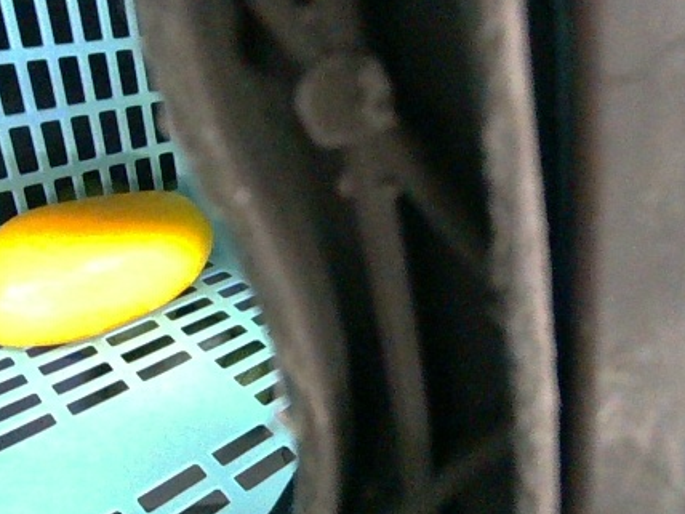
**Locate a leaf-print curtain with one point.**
Can't see any leaf-print curtain.

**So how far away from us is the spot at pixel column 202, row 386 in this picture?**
25.0 cm.

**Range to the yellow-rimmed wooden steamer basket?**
Yellow-rimmed wooden steamer basket not visible.

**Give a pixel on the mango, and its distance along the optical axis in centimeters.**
column 84, row 266, 25.6 cm

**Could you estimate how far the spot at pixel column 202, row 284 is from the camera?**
30.7 cm.

